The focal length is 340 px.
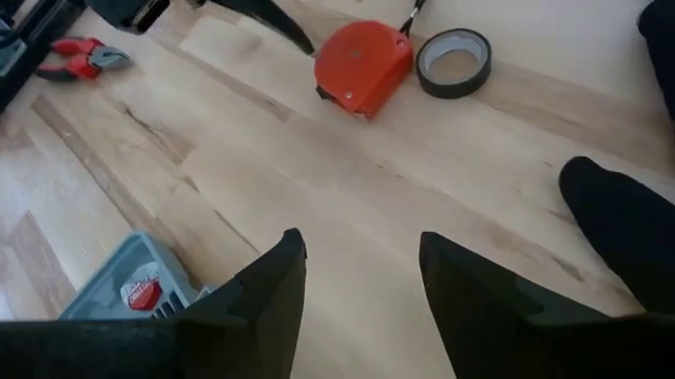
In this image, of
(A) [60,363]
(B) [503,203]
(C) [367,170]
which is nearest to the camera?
(A) [60,363]

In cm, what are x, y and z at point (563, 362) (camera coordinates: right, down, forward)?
(3.4, 2.5, 5.0)

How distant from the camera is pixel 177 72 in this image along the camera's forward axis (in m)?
0.325

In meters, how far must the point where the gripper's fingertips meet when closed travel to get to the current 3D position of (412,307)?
0.085

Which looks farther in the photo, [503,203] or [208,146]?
[208,146]

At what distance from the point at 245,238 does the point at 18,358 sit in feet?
0.650

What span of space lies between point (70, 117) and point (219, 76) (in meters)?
0.205

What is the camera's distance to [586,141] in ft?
0.565

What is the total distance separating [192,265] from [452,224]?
177 millimetres

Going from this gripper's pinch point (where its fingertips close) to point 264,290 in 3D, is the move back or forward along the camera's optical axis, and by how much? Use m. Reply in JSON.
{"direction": "back", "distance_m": 0.042}

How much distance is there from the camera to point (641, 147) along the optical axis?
6.40 inches

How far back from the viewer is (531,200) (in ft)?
0.568

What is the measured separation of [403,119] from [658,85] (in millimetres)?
127

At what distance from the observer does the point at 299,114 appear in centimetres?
25.0

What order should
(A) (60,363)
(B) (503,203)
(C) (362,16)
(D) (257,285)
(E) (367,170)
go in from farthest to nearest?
(C) (362,16) → (E) (367,170) → (B) (503,203) → (D) (257,285) → (A) (60,363)

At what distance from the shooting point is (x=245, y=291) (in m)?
0.067

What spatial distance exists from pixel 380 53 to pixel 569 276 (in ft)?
0.526

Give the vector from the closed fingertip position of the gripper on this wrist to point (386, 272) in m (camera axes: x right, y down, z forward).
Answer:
(0.017, 0.027, 0.079)

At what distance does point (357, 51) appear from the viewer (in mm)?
222

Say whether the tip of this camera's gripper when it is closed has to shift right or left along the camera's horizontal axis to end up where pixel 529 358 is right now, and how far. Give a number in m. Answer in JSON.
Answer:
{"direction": "right", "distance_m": 0.022}

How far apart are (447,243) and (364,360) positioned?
11.2 centimetres

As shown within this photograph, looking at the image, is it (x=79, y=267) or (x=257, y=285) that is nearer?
(x=257, y=285)

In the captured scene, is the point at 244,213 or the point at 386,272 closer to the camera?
the point at 386,272

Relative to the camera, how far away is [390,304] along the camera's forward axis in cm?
18.2

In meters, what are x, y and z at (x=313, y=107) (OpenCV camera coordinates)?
(-0.016, -0.059, 0.247)

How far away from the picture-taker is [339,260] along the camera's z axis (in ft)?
0.659

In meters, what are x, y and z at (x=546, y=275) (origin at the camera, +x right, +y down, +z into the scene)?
(0.099, 0.040, 0.160)
